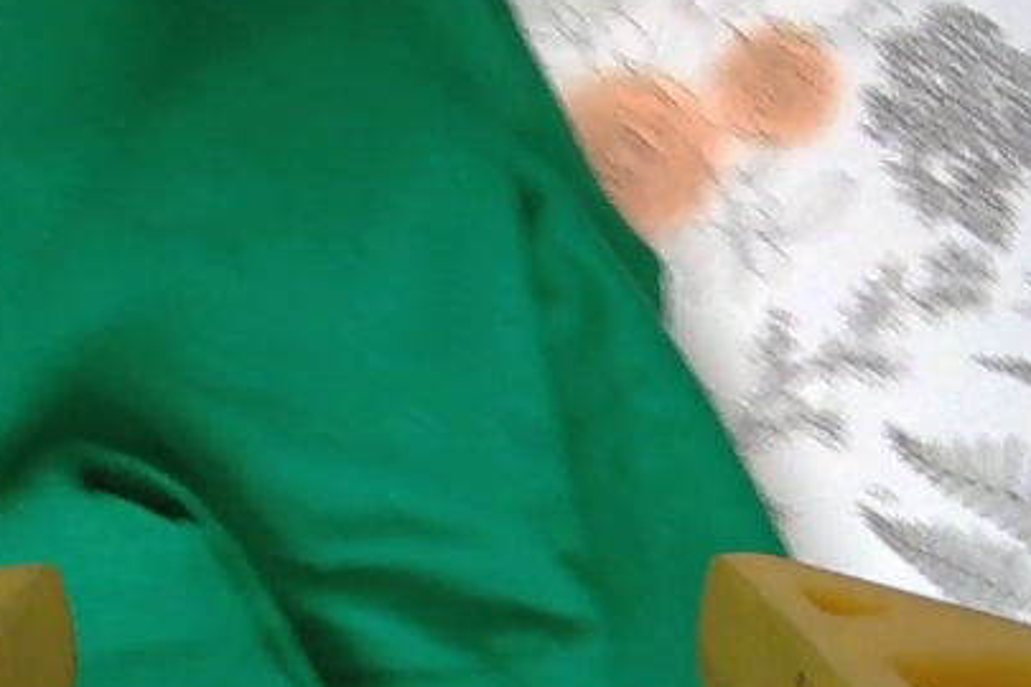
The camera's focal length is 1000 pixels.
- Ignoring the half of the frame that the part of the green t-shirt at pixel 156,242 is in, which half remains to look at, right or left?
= right
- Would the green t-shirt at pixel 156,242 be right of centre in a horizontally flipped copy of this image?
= yes
